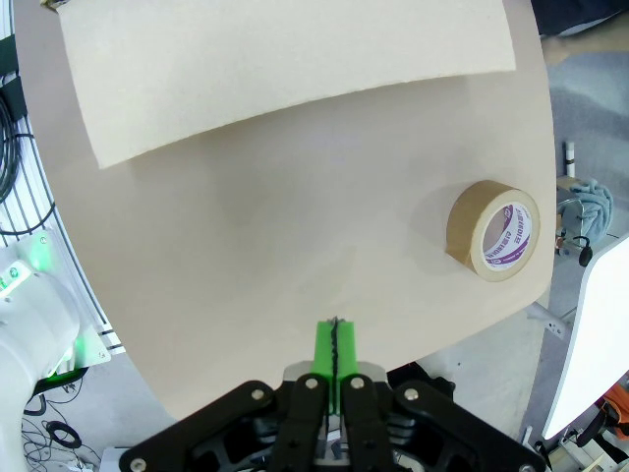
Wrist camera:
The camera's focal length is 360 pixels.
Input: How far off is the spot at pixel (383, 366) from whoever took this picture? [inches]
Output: Depth: 17.5 inches.
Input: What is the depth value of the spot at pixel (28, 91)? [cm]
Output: It's about 24.0 centimetres away.
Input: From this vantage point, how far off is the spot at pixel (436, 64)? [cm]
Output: The camera is 22.6 centimetres from the spot at pixel (436, 64).
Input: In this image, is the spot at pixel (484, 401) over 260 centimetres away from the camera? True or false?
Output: False
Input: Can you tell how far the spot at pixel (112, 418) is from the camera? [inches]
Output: Looks like 53.7 inches.
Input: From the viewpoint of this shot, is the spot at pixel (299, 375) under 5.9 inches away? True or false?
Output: True
